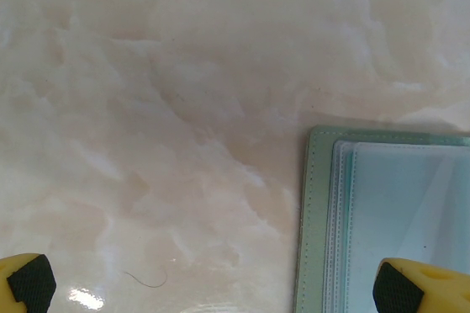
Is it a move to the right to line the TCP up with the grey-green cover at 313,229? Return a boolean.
True
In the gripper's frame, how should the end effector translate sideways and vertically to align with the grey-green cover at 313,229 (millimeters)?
Right by 47 millimeters, then down by 29 millimeters
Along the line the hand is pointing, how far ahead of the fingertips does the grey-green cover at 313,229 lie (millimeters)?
55 millimeters
